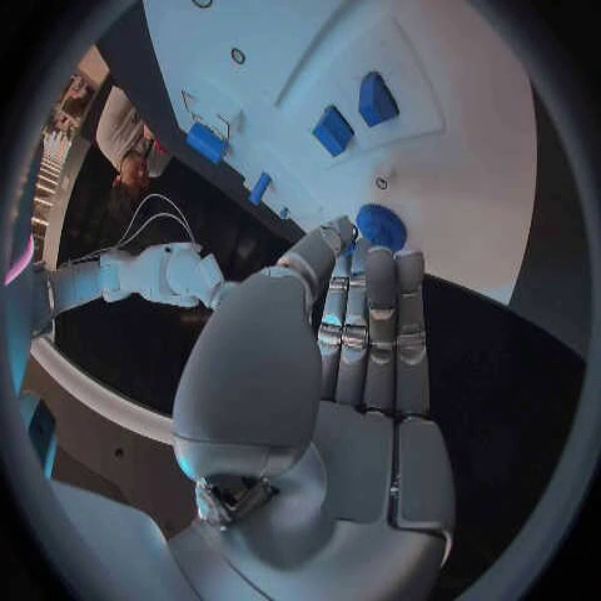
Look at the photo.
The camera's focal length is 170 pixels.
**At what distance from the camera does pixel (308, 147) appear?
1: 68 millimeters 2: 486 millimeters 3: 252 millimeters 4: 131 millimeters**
4

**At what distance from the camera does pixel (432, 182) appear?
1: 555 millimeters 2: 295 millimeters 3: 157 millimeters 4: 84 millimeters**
4

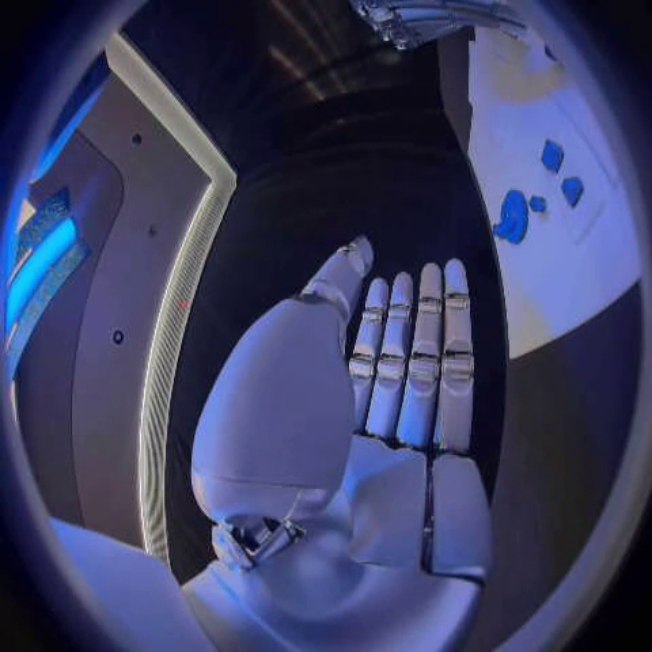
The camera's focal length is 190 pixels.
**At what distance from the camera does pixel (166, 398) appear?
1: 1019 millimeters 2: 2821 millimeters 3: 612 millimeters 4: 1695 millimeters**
1

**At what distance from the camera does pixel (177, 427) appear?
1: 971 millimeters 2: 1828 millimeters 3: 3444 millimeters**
1

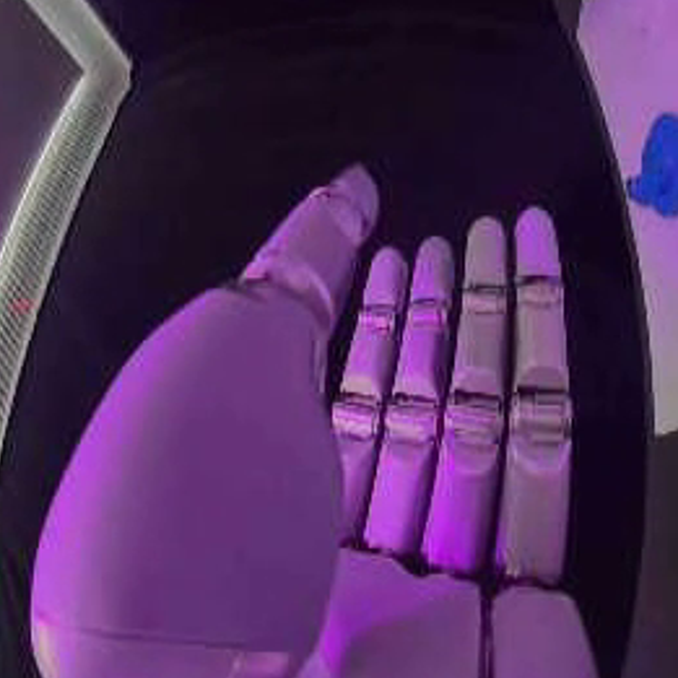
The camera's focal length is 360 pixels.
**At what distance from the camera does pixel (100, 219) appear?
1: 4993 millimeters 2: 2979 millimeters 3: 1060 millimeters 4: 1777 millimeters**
3

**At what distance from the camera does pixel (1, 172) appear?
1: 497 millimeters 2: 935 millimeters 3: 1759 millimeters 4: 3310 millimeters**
2

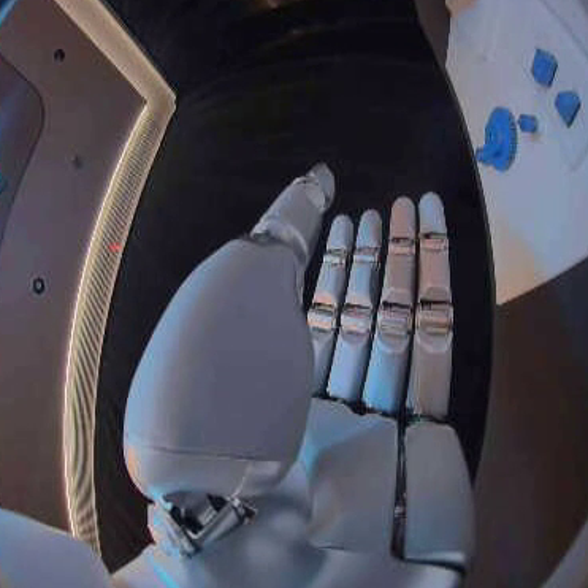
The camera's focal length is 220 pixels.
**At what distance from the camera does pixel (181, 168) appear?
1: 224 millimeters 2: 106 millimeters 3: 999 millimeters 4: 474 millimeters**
3

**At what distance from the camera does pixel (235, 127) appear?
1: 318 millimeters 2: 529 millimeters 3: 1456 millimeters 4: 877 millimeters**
4

